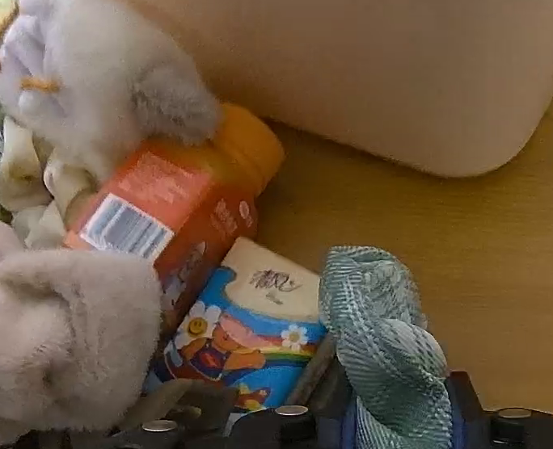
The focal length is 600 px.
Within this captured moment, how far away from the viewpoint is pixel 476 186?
0.738 ft

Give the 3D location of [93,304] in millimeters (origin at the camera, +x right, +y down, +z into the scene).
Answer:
(-45, 19, 141)

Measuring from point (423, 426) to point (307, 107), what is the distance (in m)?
0.136

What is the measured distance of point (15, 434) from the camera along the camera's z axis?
0.162 m

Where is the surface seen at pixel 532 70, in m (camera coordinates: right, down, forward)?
(0.076, -0.048, 0.167)

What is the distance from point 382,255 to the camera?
0.413 feet

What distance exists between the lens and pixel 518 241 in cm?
21.0

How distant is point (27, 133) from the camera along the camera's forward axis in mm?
229

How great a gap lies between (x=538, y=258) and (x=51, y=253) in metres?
0.164

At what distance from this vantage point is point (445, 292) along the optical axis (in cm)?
20.8

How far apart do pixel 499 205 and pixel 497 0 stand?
103 mm

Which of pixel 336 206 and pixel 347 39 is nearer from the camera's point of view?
pixel 347 39

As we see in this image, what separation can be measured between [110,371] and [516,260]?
0.478ft

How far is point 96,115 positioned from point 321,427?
0.455 ft

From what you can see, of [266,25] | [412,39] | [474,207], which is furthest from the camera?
[474,207]

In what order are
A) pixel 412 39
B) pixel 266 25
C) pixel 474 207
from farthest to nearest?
1. pixel 474 207
2. pixel 266 25
3. pixel 412 39

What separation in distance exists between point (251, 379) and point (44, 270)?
75 millimetres

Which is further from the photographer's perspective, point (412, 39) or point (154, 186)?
point (154, 186)

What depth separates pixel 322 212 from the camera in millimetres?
234

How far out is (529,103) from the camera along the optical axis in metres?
0.185

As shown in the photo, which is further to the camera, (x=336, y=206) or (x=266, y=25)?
(x=336, y=206)

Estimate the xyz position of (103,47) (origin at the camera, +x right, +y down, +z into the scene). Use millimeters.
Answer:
(-56, -55, 181)

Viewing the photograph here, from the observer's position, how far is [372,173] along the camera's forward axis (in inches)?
9.34
